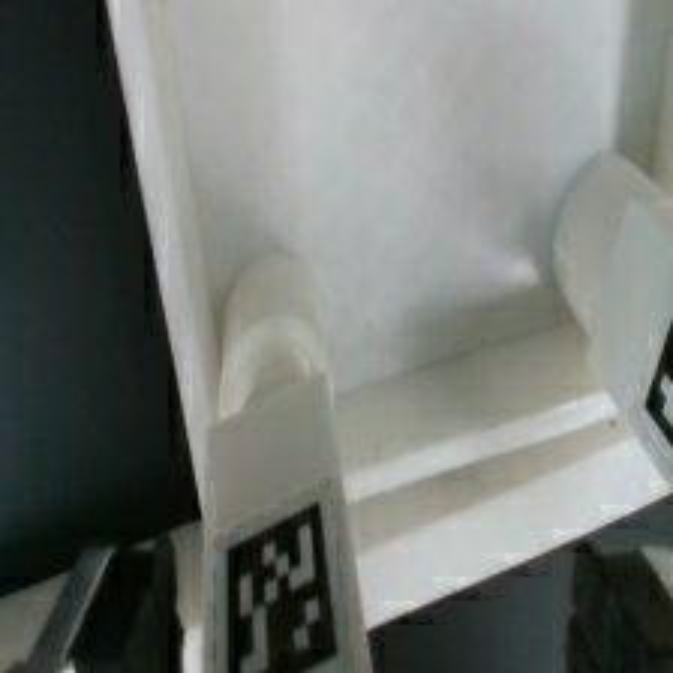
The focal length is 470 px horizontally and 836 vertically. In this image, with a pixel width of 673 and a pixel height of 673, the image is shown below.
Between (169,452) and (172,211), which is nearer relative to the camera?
(172,211)

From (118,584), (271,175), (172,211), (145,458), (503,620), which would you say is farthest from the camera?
(503,620)

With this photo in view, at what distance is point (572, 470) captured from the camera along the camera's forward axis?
0.539 feet

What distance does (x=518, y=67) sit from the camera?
0.489 ft

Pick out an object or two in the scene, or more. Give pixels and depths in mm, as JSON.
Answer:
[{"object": "tray floor", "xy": [392, 211], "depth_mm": 155}]

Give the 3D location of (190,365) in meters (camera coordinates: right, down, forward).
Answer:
(-0.041, 0.005, 0.129)

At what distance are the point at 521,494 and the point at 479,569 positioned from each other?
0.071 feet

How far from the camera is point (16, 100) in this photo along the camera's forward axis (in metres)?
0.131

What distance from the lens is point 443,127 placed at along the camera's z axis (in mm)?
150

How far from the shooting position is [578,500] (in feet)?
0.553

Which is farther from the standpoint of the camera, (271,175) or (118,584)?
(271,175)

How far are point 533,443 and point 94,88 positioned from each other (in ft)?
0.494

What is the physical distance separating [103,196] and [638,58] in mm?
170

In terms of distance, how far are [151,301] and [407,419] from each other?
8.6 centimetres

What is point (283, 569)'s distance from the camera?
9.4 cm

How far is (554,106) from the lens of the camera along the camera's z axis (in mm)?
154

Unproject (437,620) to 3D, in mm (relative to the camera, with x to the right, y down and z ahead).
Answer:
(44, 74, 216)

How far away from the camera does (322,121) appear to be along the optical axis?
14.3 cm
